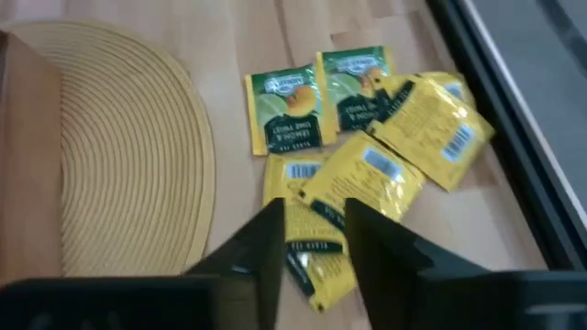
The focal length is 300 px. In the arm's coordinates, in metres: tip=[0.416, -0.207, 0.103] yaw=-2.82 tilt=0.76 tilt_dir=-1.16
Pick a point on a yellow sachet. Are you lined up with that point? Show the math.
Yellow sachet: pixel (368, 183)
Where the gripper would land if it went straight down: (319, 247)
Gap right in the picture ~ 0.035 m
Gap up in the picture ~ 0.043 m
Picture right, in the arm's axes = (cos(yaw), sin(yaw)) = (cos(-2.82), sin(-2.82)) = (-0.949, -0.316)
Picture up, in the arm's axes = (-sin(yaw), cos(yaw)) = (0.316, -0.949)
Move = gap right * picture right + gap up * picture up = 0.035 * (-0.949, -0.316) + 0.043 * (0.316, -0.949) = (-0.020, -0.052) m
New position = tip + move = (0.416, -0.207) + (-0.020, -0.052) = (0.396, -0.259) m
Distance to move = sqrt((-0.020)**2 + (-0.052)**2) = 0.056 m
Lined up (within 0.02 m)? 0.056 >= 0.02, so no
